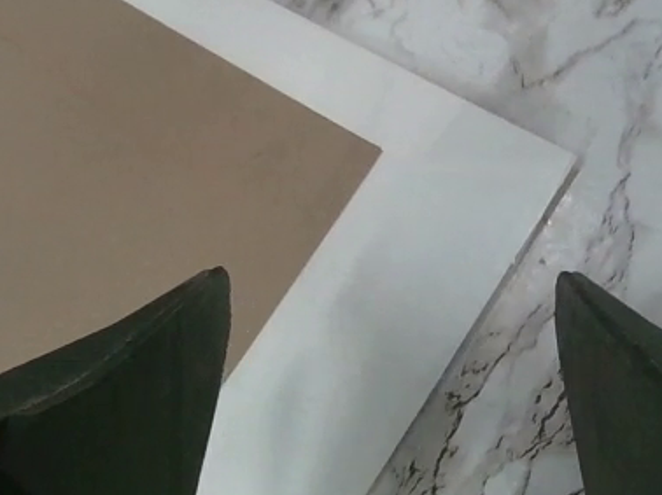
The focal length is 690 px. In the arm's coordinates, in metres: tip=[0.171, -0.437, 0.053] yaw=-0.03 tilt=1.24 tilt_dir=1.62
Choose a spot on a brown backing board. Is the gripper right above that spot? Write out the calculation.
Brown backing board: pixel (63, 158)
Spot straight below the gripper: (427, 320)
Error right in the image: about -0.124 m
Error up in the image: about 0.059 m
Image right, in the arm's axes = (cos(yaw), sin(yaw)) = (cos(-0.03), sin(-0.03)) = (1.000, -0.030)
Image up, in the arm's axes = (-sin(yaw), cos(yaw)) = (0.030, 1.000)
Move = error right * image right + error up * image up = -0.124 * (1.000, -0.030) + 0.059 * (0.030, 1.000) = (-0.122, 0.063) m
Target = tip + move = (0.171, -0.437) + (-0.122, 0.063) = (0.049, -0.374) m
Length of the move = sqrt((-0.122)^2 + 0.063^2) = 0.137 m
Lined up (within 0.02 m)? 0.137 >= 0.02, so no
